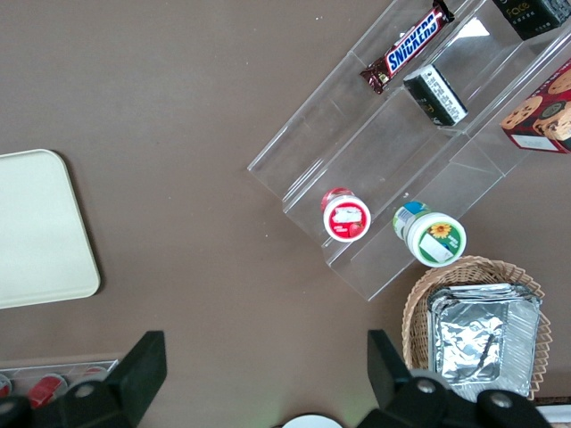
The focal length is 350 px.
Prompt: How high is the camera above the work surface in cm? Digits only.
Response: 56.3

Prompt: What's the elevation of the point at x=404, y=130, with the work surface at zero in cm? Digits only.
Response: 4.9

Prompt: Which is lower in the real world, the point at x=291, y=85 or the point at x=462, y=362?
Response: point at x=291, y=85

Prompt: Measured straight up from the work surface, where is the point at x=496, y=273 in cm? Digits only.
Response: 3.4

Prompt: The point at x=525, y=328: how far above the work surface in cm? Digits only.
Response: 6.9

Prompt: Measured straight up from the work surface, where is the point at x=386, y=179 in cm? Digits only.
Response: 3.2

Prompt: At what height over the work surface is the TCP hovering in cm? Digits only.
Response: 42.6

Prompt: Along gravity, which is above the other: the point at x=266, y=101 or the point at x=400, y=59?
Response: point at x=400, y=59

